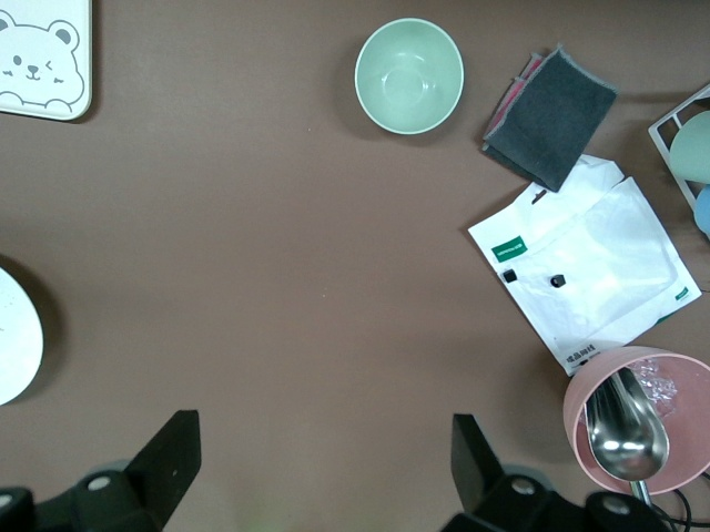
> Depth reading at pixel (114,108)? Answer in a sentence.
It's about 517 millimeters away.
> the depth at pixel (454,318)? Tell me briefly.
Roughly 585 millimeters.
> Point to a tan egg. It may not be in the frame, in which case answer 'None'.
None
